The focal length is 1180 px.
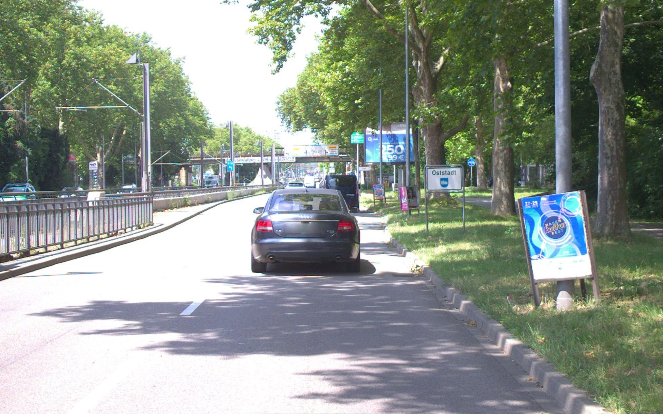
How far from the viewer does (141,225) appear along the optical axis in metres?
34.1

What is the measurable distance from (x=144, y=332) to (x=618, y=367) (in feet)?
16.4

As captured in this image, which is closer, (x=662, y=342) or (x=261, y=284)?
(x=662, y=342)

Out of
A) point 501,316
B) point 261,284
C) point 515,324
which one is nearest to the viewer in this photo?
point 515,324

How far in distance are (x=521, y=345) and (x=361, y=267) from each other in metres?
9.03

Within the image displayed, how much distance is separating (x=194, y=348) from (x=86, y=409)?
2.77 m

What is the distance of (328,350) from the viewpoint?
34.3ft

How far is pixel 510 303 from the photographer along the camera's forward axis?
42.2 ft

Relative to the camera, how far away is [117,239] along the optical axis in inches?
1041

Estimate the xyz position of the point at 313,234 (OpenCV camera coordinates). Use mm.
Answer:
(-249, 502, 18615)

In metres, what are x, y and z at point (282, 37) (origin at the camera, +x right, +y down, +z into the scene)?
(-2.05, -7.25, 52.34)

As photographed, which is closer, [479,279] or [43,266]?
[479,279]

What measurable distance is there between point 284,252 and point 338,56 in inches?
2200

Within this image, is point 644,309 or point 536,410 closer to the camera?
point 536,410

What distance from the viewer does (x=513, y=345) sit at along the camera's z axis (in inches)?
418

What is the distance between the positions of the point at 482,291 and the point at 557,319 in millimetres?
3127

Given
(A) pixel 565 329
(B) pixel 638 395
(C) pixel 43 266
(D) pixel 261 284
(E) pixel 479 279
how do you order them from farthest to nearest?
(C) pixel 43 266 > (D) pixel 261 284 > (E) pixel 479 279 > (A) pixel 565 329 > (B) pixel 638 395

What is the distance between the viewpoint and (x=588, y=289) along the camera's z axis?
42.7 feet

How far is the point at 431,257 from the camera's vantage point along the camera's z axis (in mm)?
21382

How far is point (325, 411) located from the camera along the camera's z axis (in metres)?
7.63

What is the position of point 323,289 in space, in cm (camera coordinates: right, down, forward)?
(-8, 118, 1623)

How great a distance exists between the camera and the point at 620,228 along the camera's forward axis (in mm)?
23083

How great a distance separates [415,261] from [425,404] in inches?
546
